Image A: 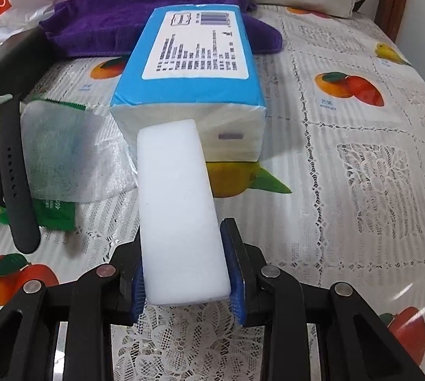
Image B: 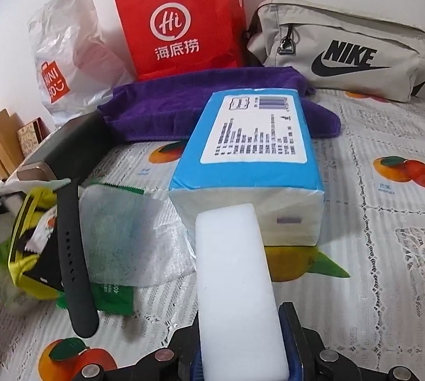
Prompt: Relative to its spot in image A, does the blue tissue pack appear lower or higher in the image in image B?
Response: Lower

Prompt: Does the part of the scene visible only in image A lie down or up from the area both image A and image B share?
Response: Down

